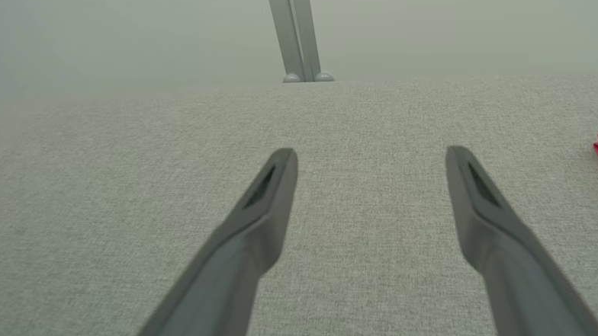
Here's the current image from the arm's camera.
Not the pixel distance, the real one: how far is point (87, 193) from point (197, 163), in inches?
~3.5 inches
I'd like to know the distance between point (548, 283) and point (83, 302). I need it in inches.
~10.4 inches
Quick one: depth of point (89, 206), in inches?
~12.7 inches
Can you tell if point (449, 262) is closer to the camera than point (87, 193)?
Yes
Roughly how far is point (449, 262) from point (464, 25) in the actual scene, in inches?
~22.3 inches
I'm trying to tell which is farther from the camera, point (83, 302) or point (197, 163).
Point (197, 163)
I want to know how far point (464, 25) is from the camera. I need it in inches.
~25.1 inches
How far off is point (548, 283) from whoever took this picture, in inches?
~2.4 inches
